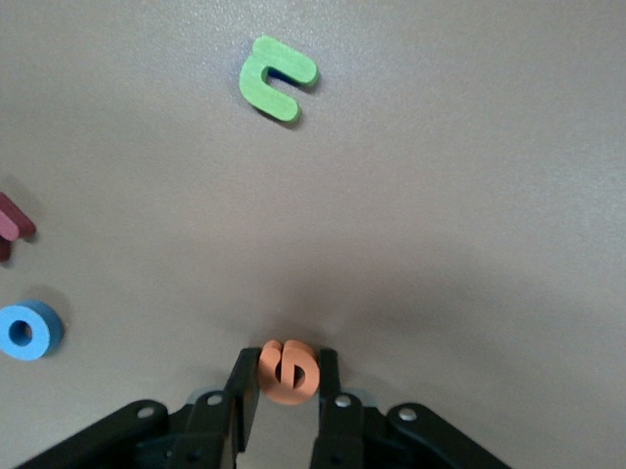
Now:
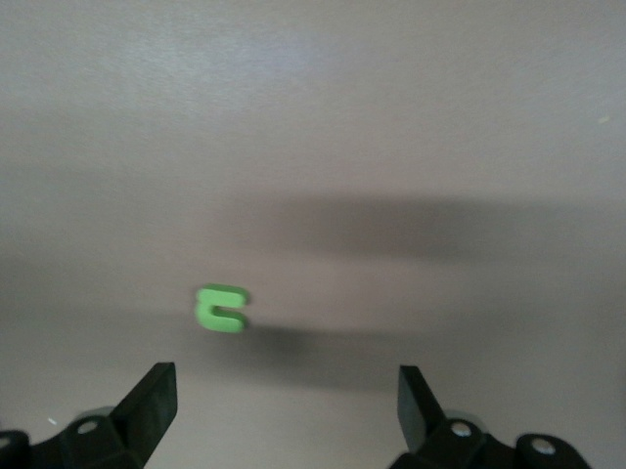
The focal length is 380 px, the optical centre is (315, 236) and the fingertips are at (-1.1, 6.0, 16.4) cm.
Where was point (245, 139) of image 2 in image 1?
out of view
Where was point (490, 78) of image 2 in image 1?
out of view
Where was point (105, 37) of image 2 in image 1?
out of view
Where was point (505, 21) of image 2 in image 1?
out of view
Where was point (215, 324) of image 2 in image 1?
[260, 96]
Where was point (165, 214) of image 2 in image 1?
out of view
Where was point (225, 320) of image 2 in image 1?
[276, 96]
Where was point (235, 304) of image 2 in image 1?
[300, 76]
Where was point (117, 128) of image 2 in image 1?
out of view
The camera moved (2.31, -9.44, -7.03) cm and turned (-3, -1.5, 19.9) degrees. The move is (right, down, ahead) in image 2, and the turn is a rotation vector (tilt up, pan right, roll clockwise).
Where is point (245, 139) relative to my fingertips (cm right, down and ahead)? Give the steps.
Same point in image 1: out of view, so can't triangulate
Estimated depth ≈ 18.5 cm
Right of the camera = (x − centre x) × depth / focal length = (245 − 315) × 18.5 / 380 = -3.4 cm
Down from the camera = (y − centre y) × depth / focal length = (139 − 236) × 18.5 / 380 = -4.7 cm
From the fingertips = (right, down, depth) − fingertips = (-3.4, -4.7, 18.5) − (-1.1, 6.0, 16.4) = (-2.3, -10.7, 2.1) cm
Is that point where the fingertips would close? no
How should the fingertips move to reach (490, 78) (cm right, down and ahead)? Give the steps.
Same point in image 1: out of view, so can't triangulate
Estimated depth ≈ 17.6 cm
Right of the camera = (x − centre x) × depth / focal length = (490 − 315) × 17.6 / 380 = 8.1 cm
Down from the camera = (y − centre y) × depth / focal length = (78 − 236) × 17.6 / 380 = -7.3 cm
From the fingertips = (right, down, depth) − fingertips = (8.1, -7.3, 17.6) − (-1.1, 6.0, 16.4) = (9.2, -13.3, 1.2) cm
Is that point where the fingertips would close? no
